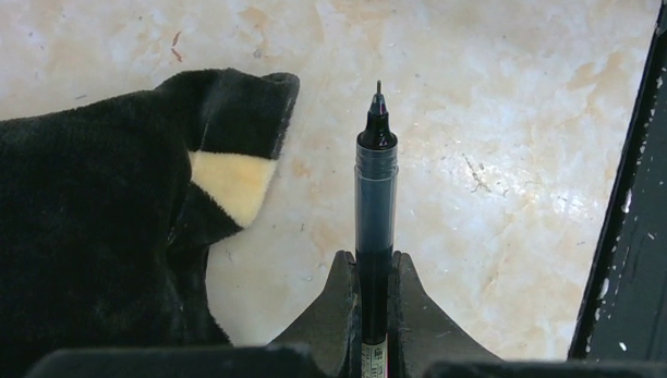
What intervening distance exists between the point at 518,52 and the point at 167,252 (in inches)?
10.53

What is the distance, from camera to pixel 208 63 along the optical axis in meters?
0.332

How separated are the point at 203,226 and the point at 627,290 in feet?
0.901

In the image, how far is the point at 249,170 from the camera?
28.1 centimetres

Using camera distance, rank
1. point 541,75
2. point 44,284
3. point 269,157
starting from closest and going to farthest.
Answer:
point 44,284
point 269,157
point 541,75

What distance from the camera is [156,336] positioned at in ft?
0.688

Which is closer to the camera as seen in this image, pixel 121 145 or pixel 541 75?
pixel 121 145

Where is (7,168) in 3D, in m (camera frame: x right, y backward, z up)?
(-0.116, -0.179, 0.007)

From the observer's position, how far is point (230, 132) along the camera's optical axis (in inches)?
10.98

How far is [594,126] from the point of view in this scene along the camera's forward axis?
0.321 m

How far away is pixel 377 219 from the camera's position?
0.359ft

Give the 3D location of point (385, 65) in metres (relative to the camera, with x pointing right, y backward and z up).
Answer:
(0.037, -0.330, 0.086)

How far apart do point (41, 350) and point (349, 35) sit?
0.851 feet

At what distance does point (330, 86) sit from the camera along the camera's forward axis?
32.7cm

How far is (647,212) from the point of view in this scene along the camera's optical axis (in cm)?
30.7

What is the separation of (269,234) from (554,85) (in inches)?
8.88

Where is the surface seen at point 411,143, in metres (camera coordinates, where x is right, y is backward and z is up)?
(0.054, -0.320, 0.031)

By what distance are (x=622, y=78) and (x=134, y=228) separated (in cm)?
33.3

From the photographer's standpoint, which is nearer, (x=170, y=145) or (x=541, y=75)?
(x=170, y=145)

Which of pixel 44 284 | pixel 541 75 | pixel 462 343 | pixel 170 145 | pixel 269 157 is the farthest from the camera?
pixel 541 75

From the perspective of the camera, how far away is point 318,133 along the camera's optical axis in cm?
32.2

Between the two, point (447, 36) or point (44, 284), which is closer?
point (44, 284)

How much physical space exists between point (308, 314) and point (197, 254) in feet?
0.613
